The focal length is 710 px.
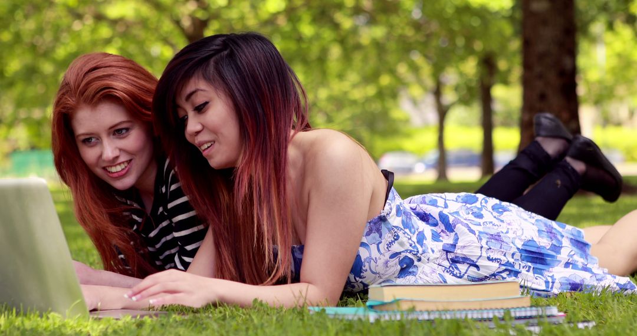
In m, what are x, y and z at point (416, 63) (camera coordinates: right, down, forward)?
(2.35, -2.51, 17.03)

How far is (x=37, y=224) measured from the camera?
2238mm

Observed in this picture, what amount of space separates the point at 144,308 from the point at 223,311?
1.36 ft

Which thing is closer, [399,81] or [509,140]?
[399,81]

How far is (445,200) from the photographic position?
12.5 ft

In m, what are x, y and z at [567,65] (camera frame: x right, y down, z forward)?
(3.35, -1.38, 9.56)

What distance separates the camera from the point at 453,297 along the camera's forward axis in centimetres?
254

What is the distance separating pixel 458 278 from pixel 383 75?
52.1ft

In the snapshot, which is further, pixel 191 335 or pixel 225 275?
pixel 225 275

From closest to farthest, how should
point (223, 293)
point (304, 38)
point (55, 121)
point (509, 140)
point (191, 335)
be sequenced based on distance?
point (191, 335), point (223, 293), point (55, 121), point (304, 38), point (509, 140)

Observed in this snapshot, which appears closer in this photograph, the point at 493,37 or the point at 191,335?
the point at 191,335

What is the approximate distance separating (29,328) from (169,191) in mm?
1292

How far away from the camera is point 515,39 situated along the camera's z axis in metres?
16.0

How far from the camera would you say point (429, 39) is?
48.1 feet

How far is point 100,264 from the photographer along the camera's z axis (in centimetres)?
472

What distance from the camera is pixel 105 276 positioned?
343 cm

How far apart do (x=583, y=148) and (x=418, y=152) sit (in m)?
37.5

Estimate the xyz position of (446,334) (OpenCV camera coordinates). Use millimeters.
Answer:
(395, 516, 2199)

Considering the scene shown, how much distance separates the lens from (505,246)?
3482mm

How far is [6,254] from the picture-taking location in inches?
93.4

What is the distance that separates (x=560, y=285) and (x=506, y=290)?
3.02ft

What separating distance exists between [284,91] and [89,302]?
1.15 metres

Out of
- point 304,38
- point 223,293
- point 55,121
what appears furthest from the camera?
point 304,38
